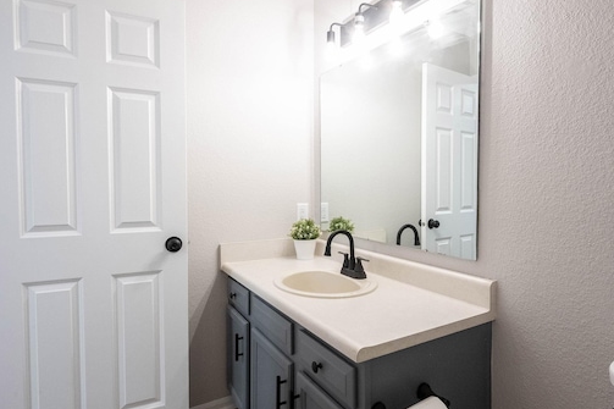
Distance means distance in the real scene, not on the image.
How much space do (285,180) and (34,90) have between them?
119 centimetres

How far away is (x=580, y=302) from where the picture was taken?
1.01 meters

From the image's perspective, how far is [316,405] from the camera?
1237 millimetres

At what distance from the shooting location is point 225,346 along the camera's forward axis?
2137 millimetres

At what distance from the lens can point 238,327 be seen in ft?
6.26

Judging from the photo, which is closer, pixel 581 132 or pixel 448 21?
pixel 581 132

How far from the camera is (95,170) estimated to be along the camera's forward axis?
5.34ft

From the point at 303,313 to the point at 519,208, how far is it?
0.76m

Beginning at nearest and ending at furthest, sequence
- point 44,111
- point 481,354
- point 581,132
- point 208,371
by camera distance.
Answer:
point 581,132, point 481,354, point 44,111, point 208,371

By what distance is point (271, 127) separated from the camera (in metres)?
2.18

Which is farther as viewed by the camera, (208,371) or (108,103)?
(208,371)

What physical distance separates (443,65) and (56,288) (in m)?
1.76

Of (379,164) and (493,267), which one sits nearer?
(493,267)

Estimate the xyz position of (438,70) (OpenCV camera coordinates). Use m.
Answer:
(0.51, -0.52, 1.44)

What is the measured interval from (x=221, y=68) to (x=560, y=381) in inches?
77.0

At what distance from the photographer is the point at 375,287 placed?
1.50 meters

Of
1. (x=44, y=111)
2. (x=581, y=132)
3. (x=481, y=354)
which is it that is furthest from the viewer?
(x=44, y=111)

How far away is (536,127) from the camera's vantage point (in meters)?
1.10

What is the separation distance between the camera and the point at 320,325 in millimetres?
1145

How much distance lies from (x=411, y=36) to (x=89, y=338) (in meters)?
1.83

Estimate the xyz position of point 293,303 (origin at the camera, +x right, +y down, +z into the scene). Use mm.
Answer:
(-44, 344, 1348)

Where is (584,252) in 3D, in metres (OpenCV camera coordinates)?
(0.75, 0.13, 1.00)

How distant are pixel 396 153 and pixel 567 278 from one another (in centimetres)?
85
